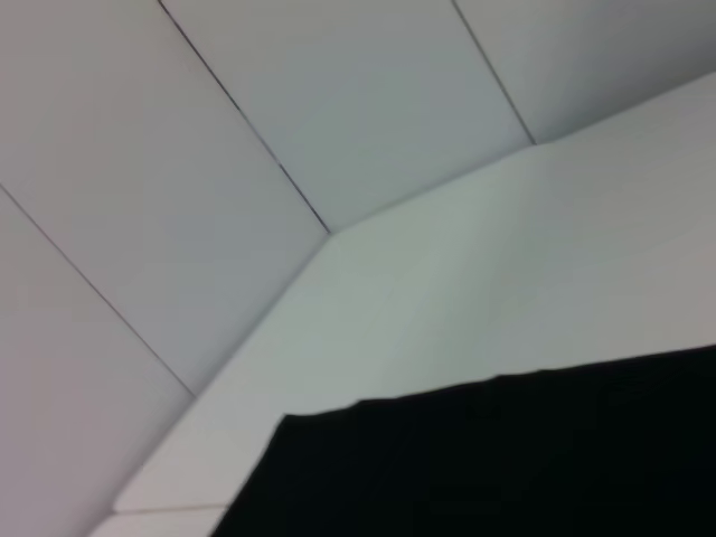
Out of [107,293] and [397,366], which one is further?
[107,293]

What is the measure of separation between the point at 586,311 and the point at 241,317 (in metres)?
0.590

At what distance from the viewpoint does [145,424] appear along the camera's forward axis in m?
0.855

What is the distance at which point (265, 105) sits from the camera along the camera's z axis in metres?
1.049

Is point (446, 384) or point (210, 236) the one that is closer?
point (446, 384)

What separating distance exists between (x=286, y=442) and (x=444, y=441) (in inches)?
7.67

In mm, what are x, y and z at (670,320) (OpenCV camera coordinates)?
(205, 34, 459)

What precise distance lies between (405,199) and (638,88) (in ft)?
1.234

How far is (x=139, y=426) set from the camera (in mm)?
847

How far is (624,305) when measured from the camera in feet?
1.651

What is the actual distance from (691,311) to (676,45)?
0.439 meters

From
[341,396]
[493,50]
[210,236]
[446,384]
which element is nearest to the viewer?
[446,384]

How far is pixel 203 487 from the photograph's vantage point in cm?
68.6

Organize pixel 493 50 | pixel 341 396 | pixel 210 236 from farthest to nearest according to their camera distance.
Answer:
pixel 210 236 → pixel 493 50 → pixel 341 396

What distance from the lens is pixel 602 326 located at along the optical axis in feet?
1.638

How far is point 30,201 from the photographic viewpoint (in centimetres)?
80.9

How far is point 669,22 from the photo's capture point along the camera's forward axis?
2.473 ft

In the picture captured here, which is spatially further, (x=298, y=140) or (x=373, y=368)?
(x=298, y=140)

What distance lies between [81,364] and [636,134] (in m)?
0.685

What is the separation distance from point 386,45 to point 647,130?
1.175 feet

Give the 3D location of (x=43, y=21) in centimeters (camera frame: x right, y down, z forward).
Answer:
(-40.9, -31.6, 86.9)

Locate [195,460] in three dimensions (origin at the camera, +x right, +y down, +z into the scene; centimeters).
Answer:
(-18.7, 20.9, 75.1)

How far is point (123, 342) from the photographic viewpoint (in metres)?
0.856
